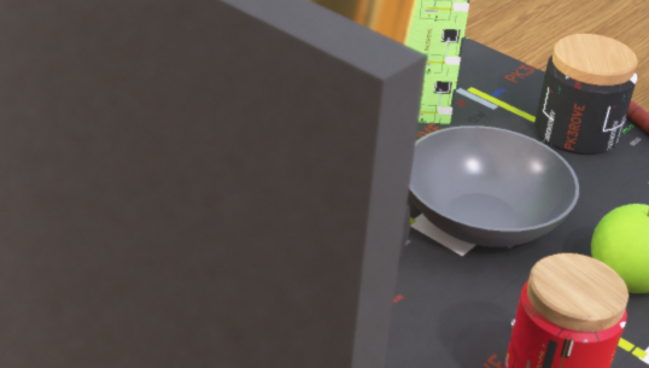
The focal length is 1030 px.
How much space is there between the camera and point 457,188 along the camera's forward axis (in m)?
0.986

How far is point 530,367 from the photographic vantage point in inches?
29.14

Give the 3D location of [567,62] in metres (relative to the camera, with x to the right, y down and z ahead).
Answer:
(0.237, -0.119, 1.009)

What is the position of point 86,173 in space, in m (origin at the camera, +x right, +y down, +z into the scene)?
(-0.096, -0.004, 0.415)

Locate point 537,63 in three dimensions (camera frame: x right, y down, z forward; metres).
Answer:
(0.573, -0.325, 2.779)

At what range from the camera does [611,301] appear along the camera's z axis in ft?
2.337

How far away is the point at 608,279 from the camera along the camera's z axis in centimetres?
73.0

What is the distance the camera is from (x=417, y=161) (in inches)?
38.08

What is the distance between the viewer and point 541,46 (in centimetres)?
285.5

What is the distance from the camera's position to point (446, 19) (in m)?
1.010

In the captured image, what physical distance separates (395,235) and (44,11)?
162mm

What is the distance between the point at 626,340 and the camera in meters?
0.845

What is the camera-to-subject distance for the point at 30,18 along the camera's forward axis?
393 mm
